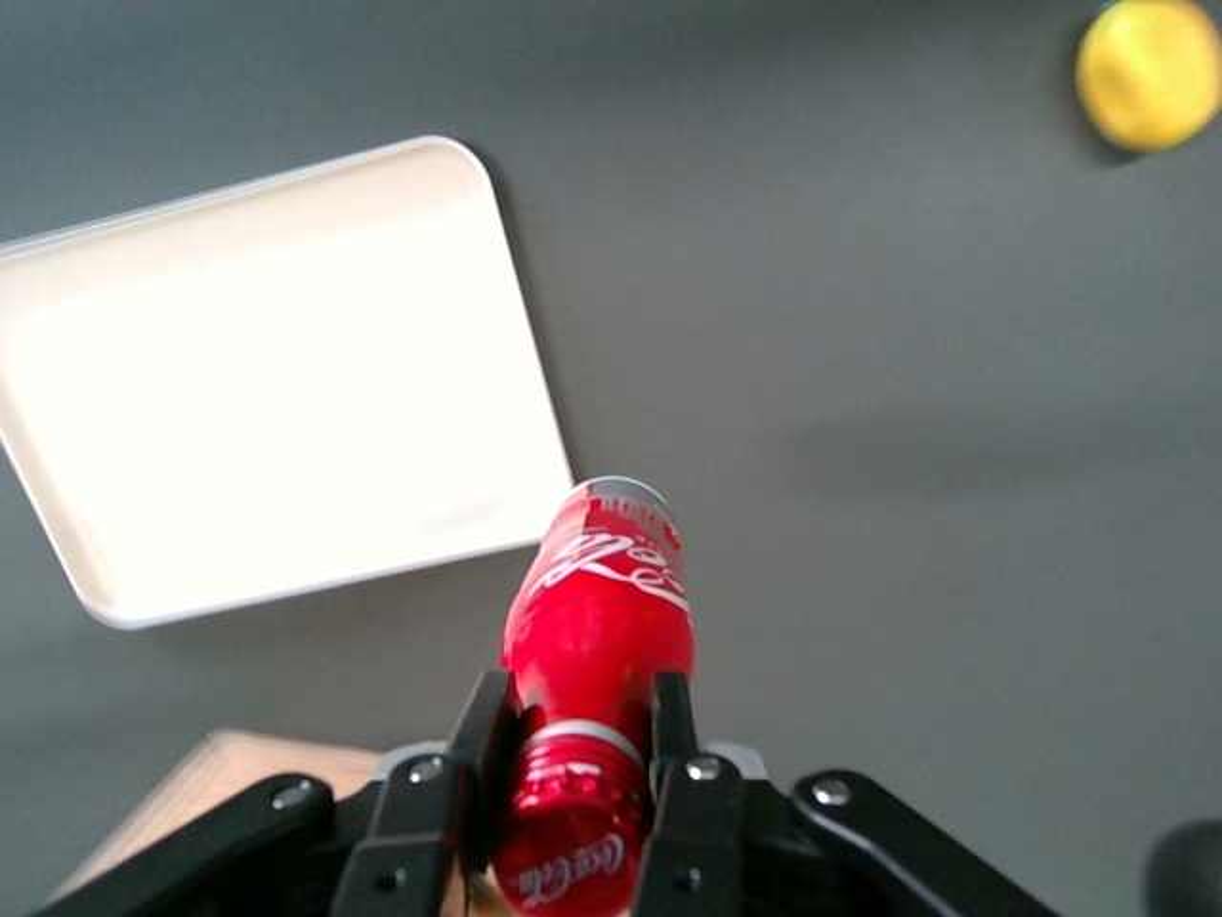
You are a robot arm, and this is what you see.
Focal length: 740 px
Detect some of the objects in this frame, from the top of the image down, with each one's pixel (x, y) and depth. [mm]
yellow round object: [1150, 71]; 385 mm
white tray: [327, 375]; 467 mm
light wooden board: [226, 763]; 548 mm

